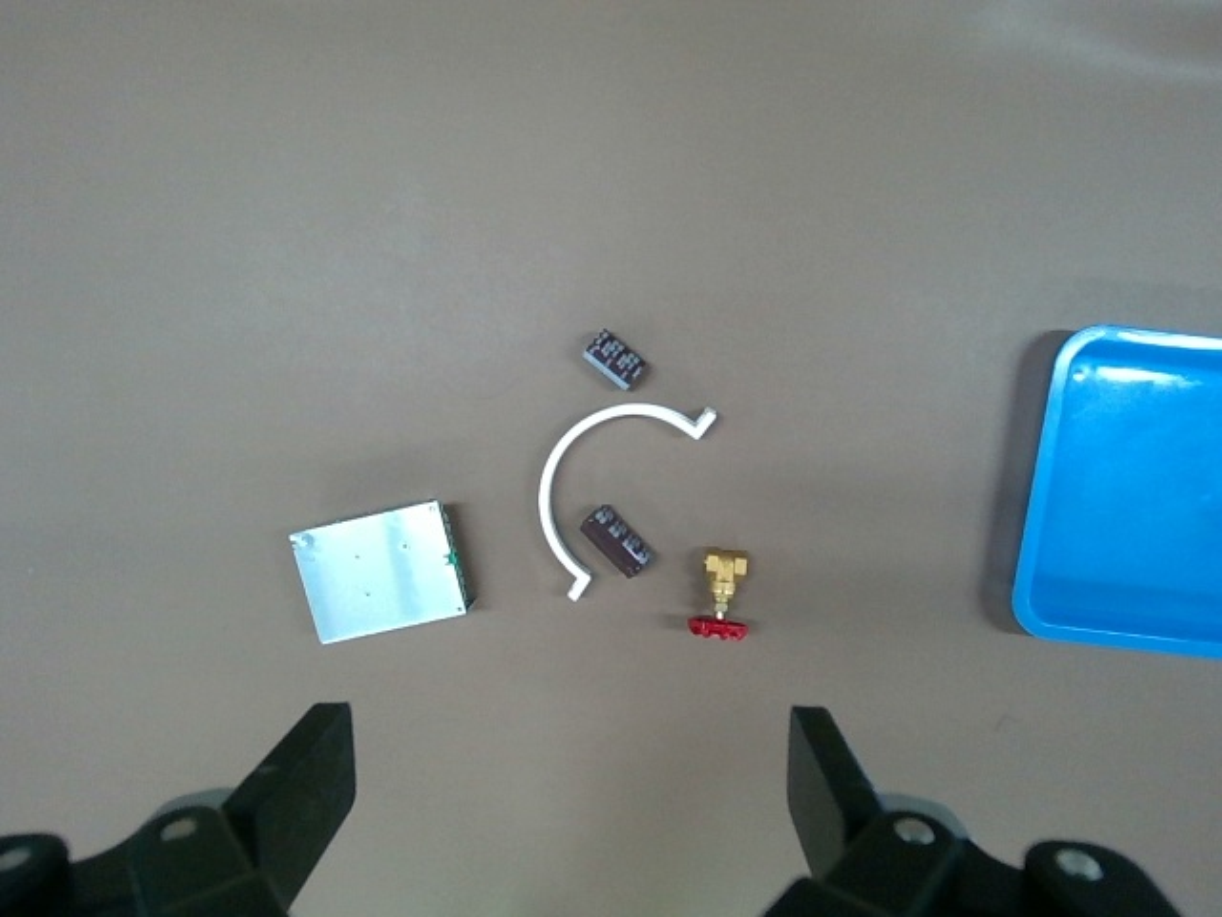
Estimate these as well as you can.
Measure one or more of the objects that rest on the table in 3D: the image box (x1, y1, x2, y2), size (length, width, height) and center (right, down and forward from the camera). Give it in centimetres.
white curved plastic part: [538, 403, 718, 602], [19.5, 9.2, 2.5], [-0.7, 1.5, 63.1] cm
brass valve: [705, 548, 748, 619], [5.5, 3.3, 2.9], [9.8, 10.6, 63.6] cm

